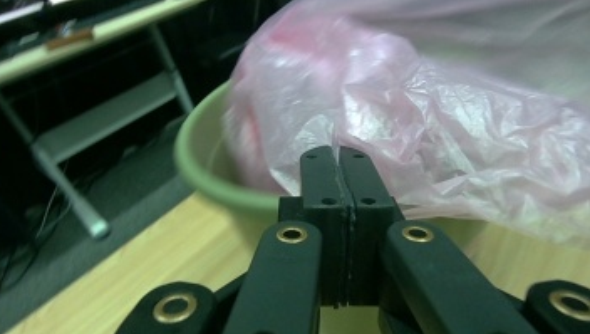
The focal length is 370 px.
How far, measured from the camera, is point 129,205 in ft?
5.782

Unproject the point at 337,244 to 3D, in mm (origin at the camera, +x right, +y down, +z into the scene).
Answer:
(10, 18, 85)

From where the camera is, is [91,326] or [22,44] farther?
[22,44]

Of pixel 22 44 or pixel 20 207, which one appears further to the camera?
pixel 20 207

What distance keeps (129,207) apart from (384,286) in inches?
73.51

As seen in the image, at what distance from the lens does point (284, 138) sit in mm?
171

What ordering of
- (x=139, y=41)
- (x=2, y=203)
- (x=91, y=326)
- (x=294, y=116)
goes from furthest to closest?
1. (x=139, y=41)
2. (x=2, y=203)
3. (x=91, y=326)
4. (x=294, y=116)

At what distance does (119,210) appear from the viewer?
1.747m

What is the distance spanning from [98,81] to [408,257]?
2.169 metres

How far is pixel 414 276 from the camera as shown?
6.2cm

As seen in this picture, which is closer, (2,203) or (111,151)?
(2,203)

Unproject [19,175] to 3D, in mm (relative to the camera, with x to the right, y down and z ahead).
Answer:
(-1285, 39, 1712)

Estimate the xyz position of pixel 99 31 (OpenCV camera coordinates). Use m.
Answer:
(-0.752, -0.523, 1.419)

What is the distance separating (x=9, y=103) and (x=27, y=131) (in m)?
0.133

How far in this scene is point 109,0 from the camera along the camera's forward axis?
1.777 meters

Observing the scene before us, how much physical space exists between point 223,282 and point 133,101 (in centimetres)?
184.0

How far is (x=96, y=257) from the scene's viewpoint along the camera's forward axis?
1.511 metres

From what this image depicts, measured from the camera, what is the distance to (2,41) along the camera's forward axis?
1503mm

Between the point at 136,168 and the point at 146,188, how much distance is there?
253 millimetres

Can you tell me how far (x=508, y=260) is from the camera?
32.8 cm

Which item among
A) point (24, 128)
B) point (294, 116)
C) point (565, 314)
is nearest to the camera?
point (565, 314)

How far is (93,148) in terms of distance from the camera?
80.35 inches

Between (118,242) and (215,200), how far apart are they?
1.584 meters
